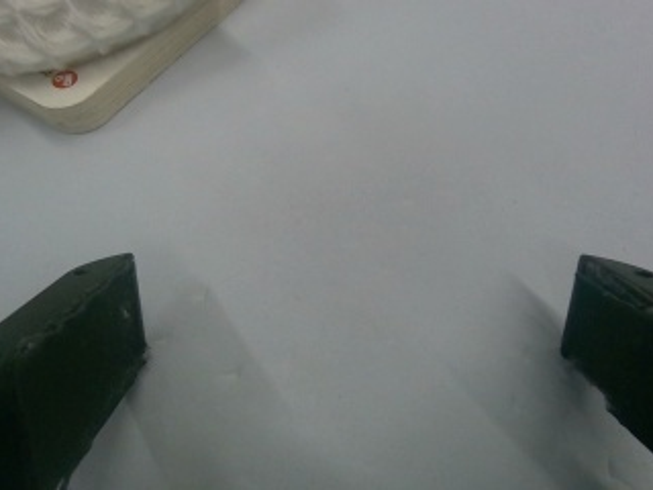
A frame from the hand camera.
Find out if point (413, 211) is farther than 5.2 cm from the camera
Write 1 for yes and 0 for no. 1
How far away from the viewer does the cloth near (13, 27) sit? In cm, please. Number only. 10.8
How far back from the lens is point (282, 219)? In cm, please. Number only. 11.1
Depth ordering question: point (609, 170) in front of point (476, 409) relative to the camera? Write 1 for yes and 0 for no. 0
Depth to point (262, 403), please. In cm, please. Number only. 9.1
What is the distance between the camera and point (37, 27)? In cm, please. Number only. 10.8
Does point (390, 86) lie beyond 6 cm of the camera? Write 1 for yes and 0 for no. 1
